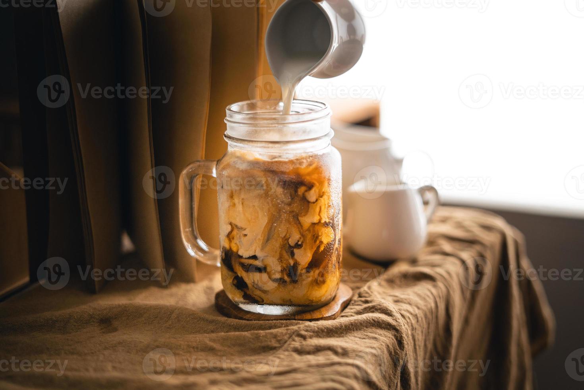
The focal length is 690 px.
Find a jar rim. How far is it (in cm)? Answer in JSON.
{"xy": [275, 112], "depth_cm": 45.8}
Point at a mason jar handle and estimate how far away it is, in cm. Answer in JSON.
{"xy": [191, 211], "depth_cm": 46.0}
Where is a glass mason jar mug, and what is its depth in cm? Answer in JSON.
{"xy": [272, 209], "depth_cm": 41.5}
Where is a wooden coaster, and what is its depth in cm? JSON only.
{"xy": [306, 316], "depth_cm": 43.9}
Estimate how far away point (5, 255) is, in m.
0.470
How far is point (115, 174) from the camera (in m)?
0.479
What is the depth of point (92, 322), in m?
0.439
